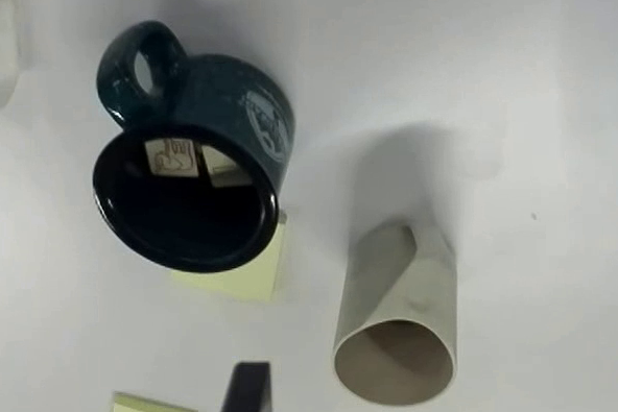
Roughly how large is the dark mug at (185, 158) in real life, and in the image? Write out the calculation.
Physical size ≈ 12.3 cm
Endpoints: (165, 265), (205, 56)
Size in pixels = √((205 − 165)² + (265 − 56)²) = 213 px
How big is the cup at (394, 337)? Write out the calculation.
Physical size ≈ 12.5 cm
Endpoints: (394, 220), (394, 405)
Size in pixels = 405 − 220 = 185 px
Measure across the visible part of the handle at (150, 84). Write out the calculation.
Physical size ≈ 4.5 cm
Endpoints: (114, 41), (171, 109)
Size in pixels = √((171 − 114)² + (109 − 41)²) = 89 px
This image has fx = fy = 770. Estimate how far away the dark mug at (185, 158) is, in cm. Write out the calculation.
Depth = focal length × physical size ÷ size in pixels = 770 × 12.3 ÷ 213 = 44.5 cm
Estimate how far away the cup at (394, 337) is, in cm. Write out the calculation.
Depth = focal length × physical size ÷ size in pixels = 770 × 12.5 ÷ 185 = 52.0 cm
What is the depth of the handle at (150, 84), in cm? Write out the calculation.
Depth = focal length × physical size ÷ size in pixels = 770 × 4.5 ÷ 89 = 38.9 cm
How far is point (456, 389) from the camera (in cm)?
64.3
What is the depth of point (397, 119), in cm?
47.7
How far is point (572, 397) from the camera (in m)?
0.634
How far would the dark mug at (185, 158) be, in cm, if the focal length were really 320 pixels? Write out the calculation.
Depth = focal length × physical size ÷ size in pixels = 320 × 12.3 ÷ 213 = 18.5 cm
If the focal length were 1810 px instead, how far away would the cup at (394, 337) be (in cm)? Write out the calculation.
Depth = focal length × physical size ÷ size in pixels = 1810 × 12.5 ÷ 185 = 122.3 cm
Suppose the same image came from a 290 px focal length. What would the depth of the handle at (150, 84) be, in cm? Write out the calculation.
Depth = focal length × physical size ÷ size in pixels = 290 × 4.5 ÷ 89 = 14.7 cm
